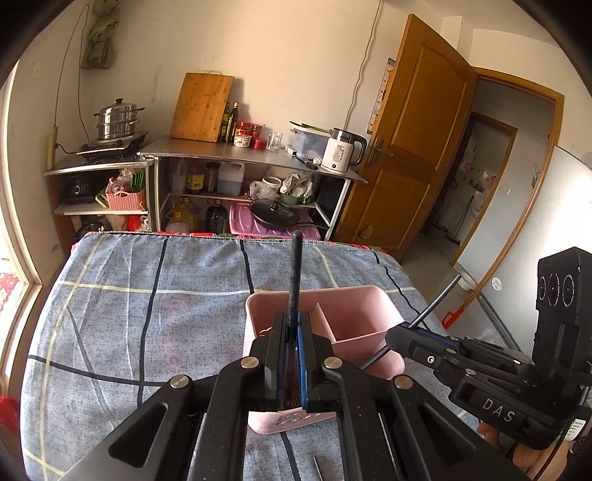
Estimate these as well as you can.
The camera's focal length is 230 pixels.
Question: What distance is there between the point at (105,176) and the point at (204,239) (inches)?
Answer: 40.4 inches

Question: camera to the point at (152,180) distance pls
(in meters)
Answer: 0.898 meters

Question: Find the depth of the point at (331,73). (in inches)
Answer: 44.0 inches

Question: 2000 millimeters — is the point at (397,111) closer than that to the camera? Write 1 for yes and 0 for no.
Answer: 1

